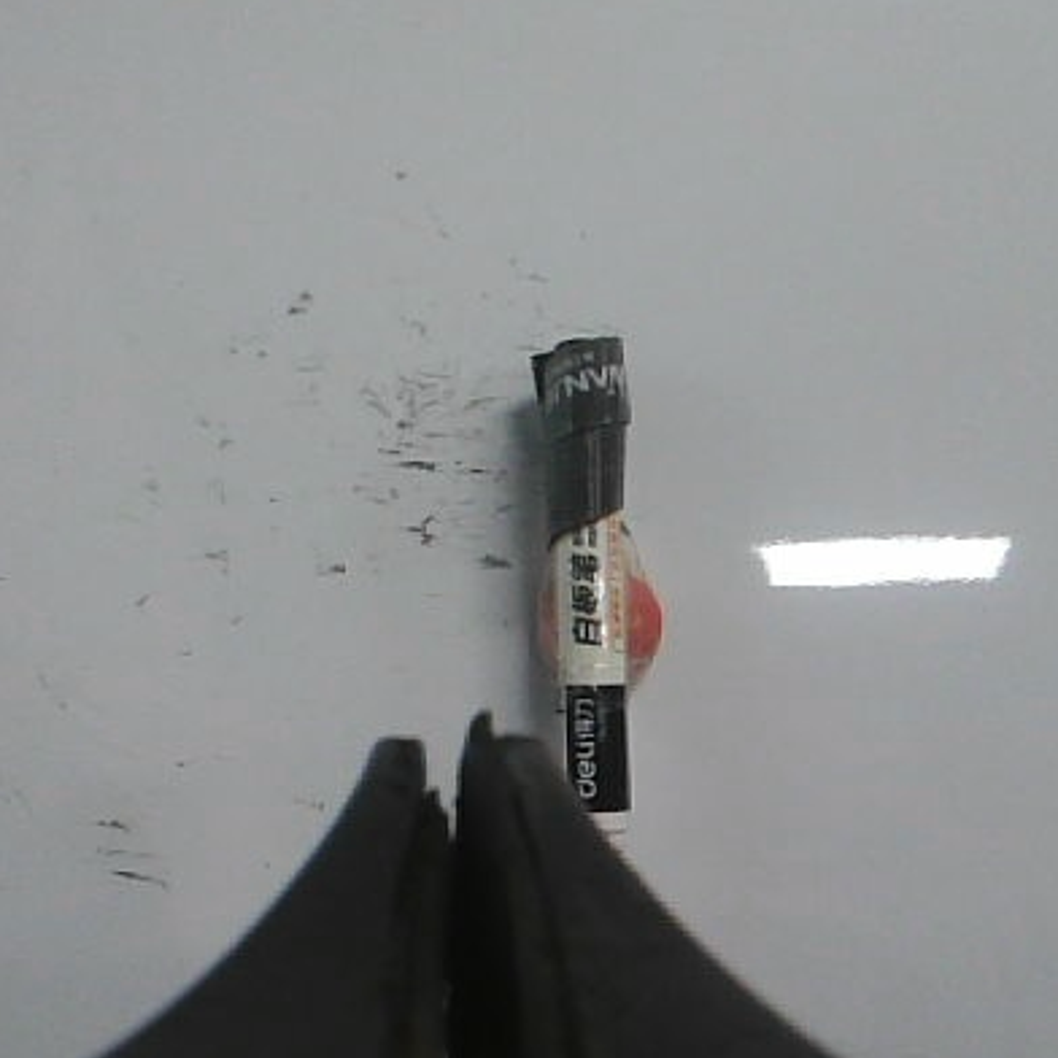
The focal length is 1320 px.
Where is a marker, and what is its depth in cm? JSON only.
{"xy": [581, 376], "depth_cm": 30.2}
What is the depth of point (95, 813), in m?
0.324
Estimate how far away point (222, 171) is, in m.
0.338
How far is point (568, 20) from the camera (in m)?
0.339
